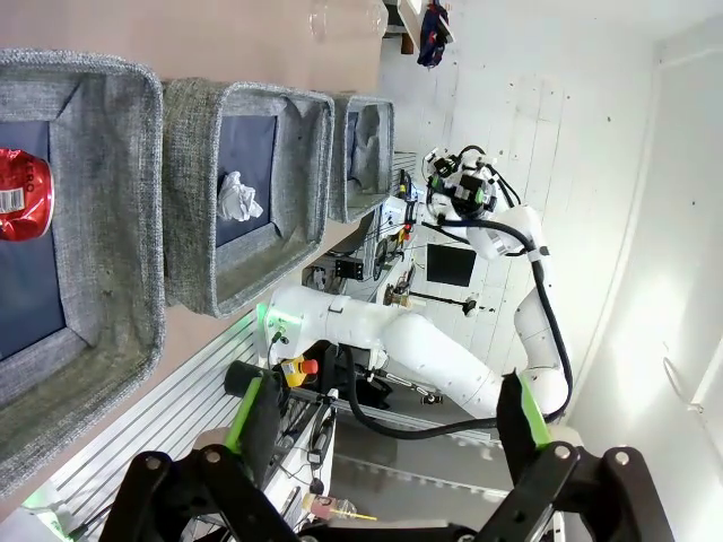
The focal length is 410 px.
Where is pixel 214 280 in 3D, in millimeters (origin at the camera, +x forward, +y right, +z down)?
(345, -134, 3)

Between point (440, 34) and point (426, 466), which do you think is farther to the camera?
point (426, 466)

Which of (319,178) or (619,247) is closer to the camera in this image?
(319,178)

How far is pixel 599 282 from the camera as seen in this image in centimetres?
329.6

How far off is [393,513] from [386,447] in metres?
0.725

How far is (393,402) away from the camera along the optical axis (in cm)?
418.2

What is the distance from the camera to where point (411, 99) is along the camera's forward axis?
3.221 m

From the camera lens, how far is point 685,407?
1.852 meters

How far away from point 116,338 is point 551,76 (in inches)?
137.93

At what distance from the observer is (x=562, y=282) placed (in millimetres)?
3406

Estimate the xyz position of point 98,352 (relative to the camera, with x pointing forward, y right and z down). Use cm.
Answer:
(28.4, -22.0, 6.3)

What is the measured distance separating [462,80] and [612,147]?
1.387 m

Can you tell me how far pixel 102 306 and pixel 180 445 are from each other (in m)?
0.514

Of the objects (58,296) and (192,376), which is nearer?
(58,296)

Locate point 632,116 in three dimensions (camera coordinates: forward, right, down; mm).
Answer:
(2728, 2221, -1334)

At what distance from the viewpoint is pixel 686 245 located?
214.7 centimetres

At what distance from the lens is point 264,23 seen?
44.3 centimetres

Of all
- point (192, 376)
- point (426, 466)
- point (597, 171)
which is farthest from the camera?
point (426, 466)

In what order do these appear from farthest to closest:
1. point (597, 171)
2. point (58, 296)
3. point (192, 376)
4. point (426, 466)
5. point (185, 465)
point (426, 466) → point (597, 171) → point (192, 376) → point (58, 296) → point (185, 465)

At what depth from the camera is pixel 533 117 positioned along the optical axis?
3.006 m

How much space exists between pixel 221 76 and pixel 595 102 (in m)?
3.383

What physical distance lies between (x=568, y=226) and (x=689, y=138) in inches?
52.84

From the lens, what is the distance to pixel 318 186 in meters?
0.578
